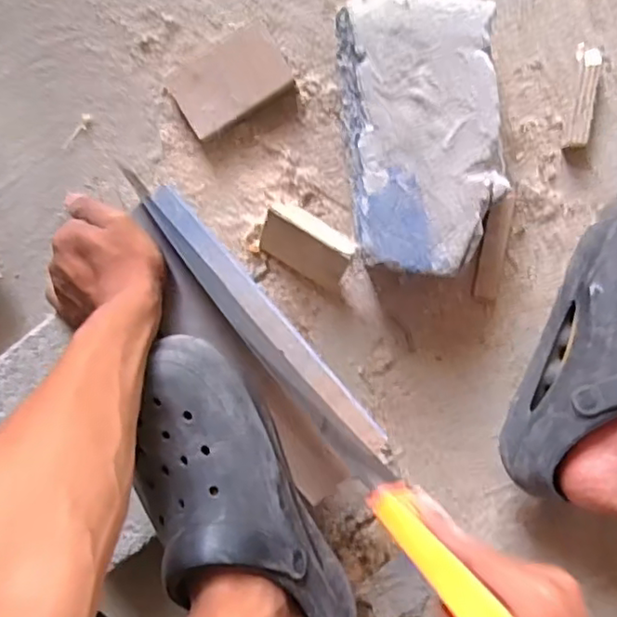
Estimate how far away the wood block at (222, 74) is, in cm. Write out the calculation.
Opposite edges: (179, 109), (277, 47)
Real size ~ 10.1 cm
Size in pixels = sqrt((277 - 179)**2 + (109 - 47)**2) = 116 px
Focal length ~ 620 px
Depth = focal length * real size / size in pixels = 620 * 10.1 / 116 = 54.0 cm
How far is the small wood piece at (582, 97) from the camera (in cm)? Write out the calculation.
Opposite edges: (590, 47), (575, 148)
Real size ~ 8.5 cm
Size in pixels = sqrt((590 - 575)**2 + (148 - 47)**2) = 102 px
Depth = focal length * real size / size in pixels = 620 * 8.5 / 102 = 51.7 cm
